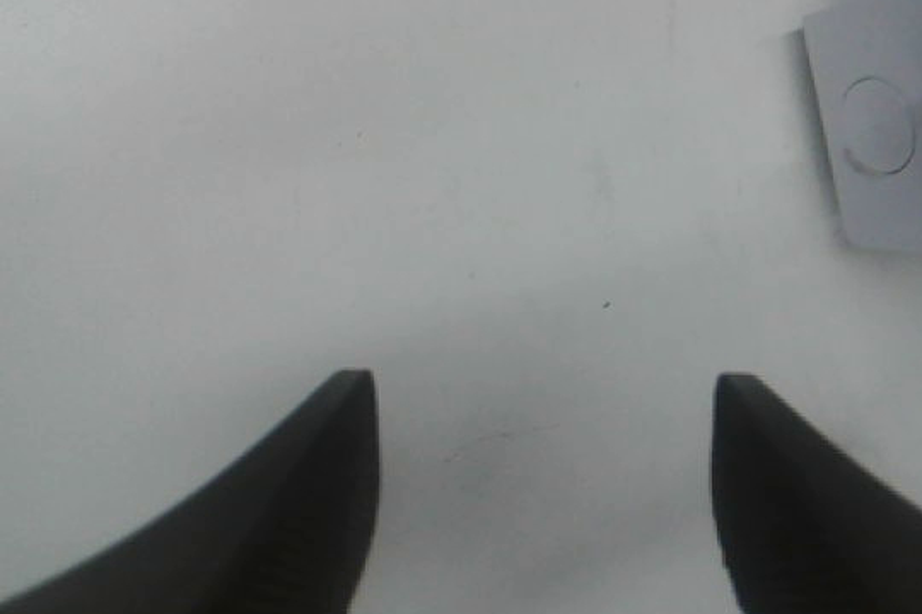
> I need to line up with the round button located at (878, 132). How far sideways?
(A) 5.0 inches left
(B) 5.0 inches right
B
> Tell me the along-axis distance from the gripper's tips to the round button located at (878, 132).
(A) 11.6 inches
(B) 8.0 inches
B
